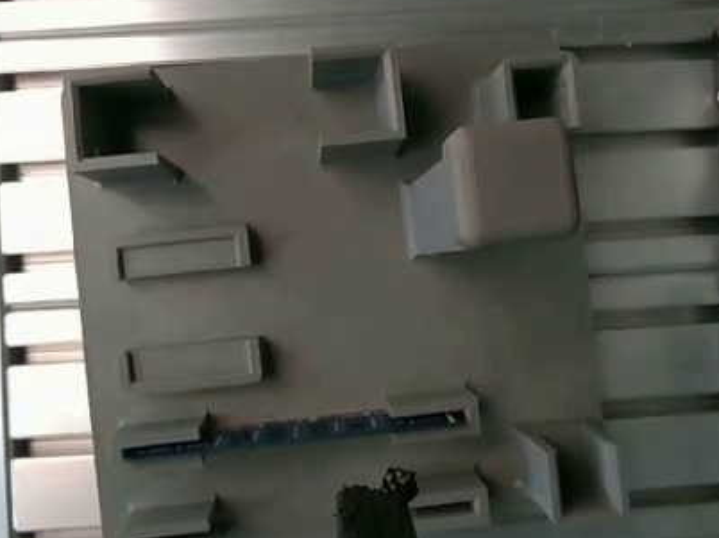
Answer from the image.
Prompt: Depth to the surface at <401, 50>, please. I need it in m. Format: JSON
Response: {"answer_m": 0.305}

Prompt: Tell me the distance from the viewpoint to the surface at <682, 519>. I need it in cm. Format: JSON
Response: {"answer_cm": 32.1}

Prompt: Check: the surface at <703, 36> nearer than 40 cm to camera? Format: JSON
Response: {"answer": true}

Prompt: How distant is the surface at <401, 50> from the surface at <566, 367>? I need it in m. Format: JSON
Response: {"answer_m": 0.154}

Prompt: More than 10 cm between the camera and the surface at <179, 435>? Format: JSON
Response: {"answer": true}

